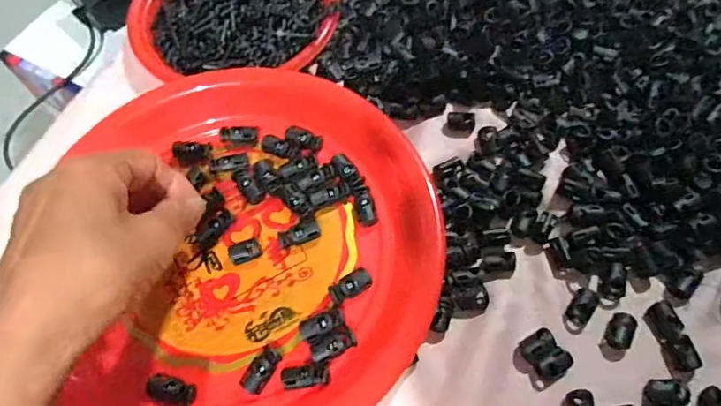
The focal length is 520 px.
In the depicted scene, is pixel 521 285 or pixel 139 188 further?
pixel 521 285

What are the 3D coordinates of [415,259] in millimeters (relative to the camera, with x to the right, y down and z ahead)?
(34, 35, 322)

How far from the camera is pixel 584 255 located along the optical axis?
0.315m

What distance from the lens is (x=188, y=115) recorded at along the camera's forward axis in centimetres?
36.8

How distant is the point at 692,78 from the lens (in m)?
0.351

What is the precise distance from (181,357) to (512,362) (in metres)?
0.195

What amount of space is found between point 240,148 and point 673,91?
29.9 centimetres

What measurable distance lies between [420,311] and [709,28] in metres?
0.294

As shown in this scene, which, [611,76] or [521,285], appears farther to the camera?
[611,76]

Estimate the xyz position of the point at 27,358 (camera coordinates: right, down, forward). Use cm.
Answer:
(-12.1, 5.7, 19.0)

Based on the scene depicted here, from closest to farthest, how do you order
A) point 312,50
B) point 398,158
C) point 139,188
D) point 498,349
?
point 139,188
point 498,349
point 398,158
point 312,50

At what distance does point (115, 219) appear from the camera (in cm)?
23.2

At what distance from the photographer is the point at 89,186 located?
0.762 ft

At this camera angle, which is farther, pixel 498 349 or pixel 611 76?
pixel 611 76

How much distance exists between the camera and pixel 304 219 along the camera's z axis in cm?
33.9

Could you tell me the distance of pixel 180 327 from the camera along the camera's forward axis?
31.6 centimetres

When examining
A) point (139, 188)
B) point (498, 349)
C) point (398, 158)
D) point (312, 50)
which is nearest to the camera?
point (139, 188)

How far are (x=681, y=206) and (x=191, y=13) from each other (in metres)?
0.375

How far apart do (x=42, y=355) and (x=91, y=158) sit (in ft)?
0.319

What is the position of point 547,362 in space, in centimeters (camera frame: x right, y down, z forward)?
(10.5, 8.9, 29.1)

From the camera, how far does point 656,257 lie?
31.9 centimetres

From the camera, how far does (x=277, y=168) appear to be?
35.6 centimetres

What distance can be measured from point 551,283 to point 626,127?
12.7 cm
